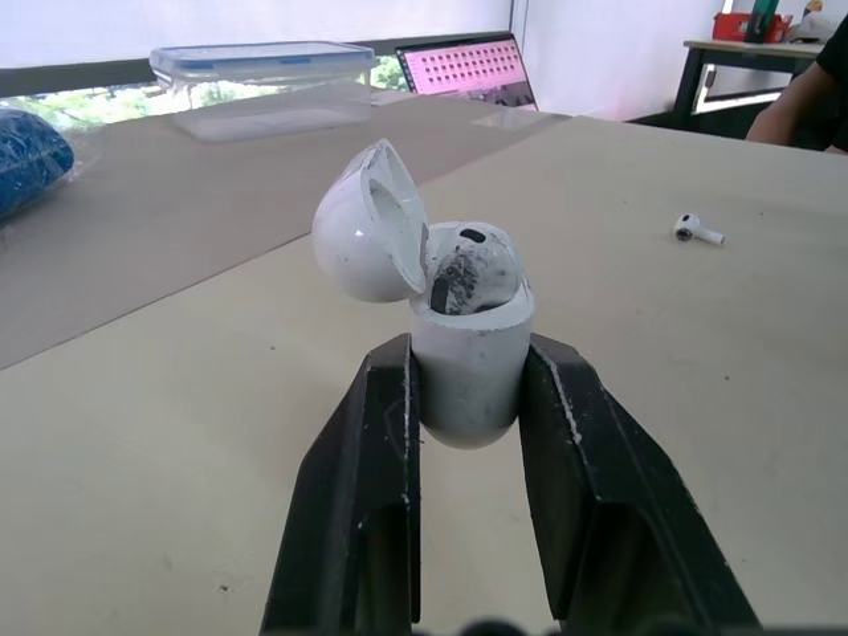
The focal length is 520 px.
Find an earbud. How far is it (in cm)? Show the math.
Pixel: (478, 274)
Edge pixels: (432, 269), (521, 269)
Apparent span = 521 − 432 = 89 px
Actual span ≈ 1.5 cm
Distance = focal length × actual span ÷ apparent span = 520 × 1.5 ÷ 89 = 8.8 cm
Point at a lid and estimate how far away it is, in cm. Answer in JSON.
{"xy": [369, 225], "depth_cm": 7.0}
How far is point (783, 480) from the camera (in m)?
0.156
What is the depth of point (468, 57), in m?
1.034
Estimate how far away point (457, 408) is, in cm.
8.3
